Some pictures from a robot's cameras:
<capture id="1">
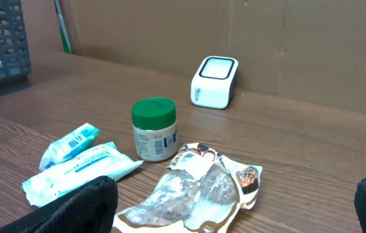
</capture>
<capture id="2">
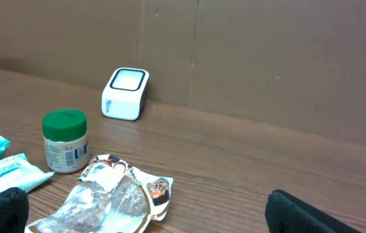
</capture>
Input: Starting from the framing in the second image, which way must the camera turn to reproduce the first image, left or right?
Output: left
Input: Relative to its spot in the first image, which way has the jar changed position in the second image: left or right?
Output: left
